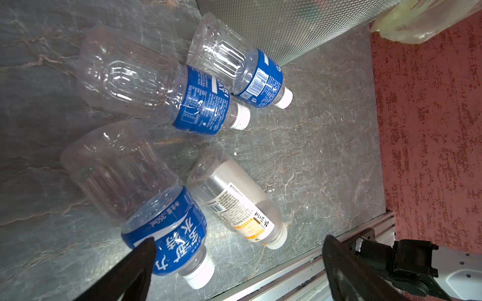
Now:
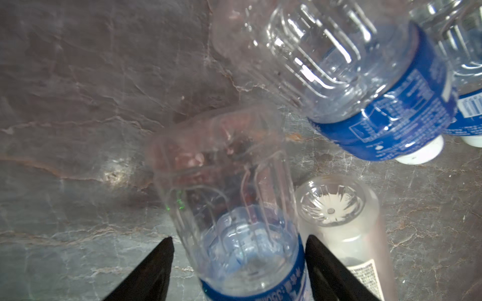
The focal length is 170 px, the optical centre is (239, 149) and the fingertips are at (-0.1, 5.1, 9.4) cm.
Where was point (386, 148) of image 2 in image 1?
[207, 122]
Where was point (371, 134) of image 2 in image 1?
[194, 118]
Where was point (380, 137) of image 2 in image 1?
[199, 118]
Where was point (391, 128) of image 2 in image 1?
[200, 112]
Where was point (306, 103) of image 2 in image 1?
[153, 115]
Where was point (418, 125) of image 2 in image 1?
[211, 107]
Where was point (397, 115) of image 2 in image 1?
[198, 106]
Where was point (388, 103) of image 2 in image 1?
[189, 102]
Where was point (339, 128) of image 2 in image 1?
[178, 121]
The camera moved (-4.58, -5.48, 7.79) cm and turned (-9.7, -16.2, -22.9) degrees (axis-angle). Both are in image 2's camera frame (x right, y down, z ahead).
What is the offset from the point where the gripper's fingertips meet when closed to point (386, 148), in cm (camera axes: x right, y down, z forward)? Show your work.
Match in image 1: (207, 122)
Lens distortion: small
Corrected for the turn = (207, 122) rotated by (9.7, 16.2, 22.9) degrees = (273, 91)
Shift in x = 273 - 386 = -113 px
Pixels from centre = 273 - 239 = 34 px
Depth = (focal length × move right - pixels from centre × move ahead) / shift = (170 × (-4.58) - 34 × 7.79) / (-113) = (-778.6 - 264.86) / (-113) = -1043.46 / (-113) = 9.2 cm
Right of the camera ≈ 8.1 cm
Down from the camera ≈ 0.0 cm
Offset = (right, down, depth) - fingertips = (8.1, 0.0, 9.2) - (-0.1, 5.1, 9.4) = (8.2, -5.1, -0.2) cm
Would closing now pinch that exact spot? no
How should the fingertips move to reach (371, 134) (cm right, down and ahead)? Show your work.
Match in image 1: (194, 118)
Lens distortion: small
Corrected for the turn = (194, 118) rotated by (9.7, 16.2, 22.9) degrees = (263, 83)
Shift in x = 263 - 371 = -108 px
Pixels from centre = 263 - 239 = 24 px
Depth = (focal length × move right - pixels from centre × move ahead) / shift = (170 × (-4.58) - 24 × 7.79) / (-108) = (-778.6 - 186.96) / (-108) = -965.56 / (-108) = 8.9 cm
Right of the camera = (x - centre x) × depth / focal length = (371 - 239) × 8.9 / 170 = 6.9 cm
Down from the camera = (y - centre y) × depth / focal length = (134 - 149) × 8.9 / 170 = -0.8 cm
Offset = (right, down, depth) - fingertips = (6.9, -0.8, 8.9) - (-0.1, 5.1, 9.4) = (7.0, -5.9, -0.5) cm
Would closing now pinch that exact spot? no
